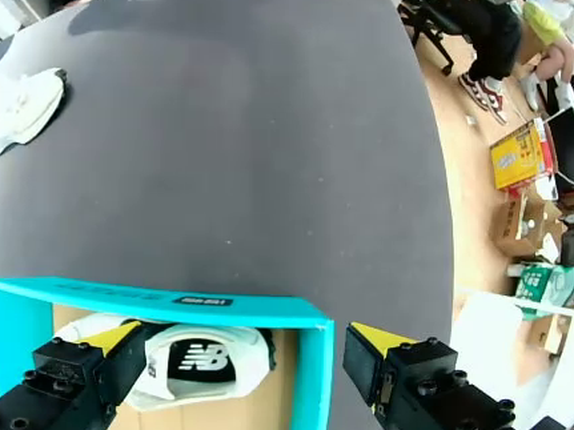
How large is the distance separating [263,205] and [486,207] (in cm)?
142.7

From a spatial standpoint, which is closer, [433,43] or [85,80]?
[85,80]

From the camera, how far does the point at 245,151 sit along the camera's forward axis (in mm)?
365

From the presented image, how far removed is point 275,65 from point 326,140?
0.483 feet

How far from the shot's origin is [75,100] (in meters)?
0.355

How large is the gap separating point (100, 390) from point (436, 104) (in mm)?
1680

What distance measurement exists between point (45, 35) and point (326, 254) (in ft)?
2.566

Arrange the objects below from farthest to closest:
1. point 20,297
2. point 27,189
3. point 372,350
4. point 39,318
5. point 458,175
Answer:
point 458,175
point 27,189
point 39,318
point 20,297
point 372,350

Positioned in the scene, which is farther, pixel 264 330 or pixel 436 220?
pixel 436 220

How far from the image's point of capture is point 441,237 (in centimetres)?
37.4

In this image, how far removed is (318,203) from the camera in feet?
1.190

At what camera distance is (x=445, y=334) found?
13.79 inches

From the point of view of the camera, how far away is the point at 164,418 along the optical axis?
28.3 centimetres

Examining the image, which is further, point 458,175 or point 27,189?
point 458,175

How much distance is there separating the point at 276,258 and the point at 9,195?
0.479m

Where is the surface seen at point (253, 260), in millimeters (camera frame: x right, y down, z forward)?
(-40, 56, 341)

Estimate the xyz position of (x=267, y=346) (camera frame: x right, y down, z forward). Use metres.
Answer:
(-0.017, 0.129, 0.255)

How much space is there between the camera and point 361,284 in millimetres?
350

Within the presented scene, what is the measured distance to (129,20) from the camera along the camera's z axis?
39.5 cm

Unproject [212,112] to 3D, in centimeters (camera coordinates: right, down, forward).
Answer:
(-10.2, -14.6, 37.1)

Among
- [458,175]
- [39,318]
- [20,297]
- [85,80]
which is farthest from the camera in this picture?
[458,175]

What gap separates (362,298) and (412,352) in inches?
11.27

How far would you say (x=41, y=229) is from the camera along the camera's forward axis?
31.4 centimetres
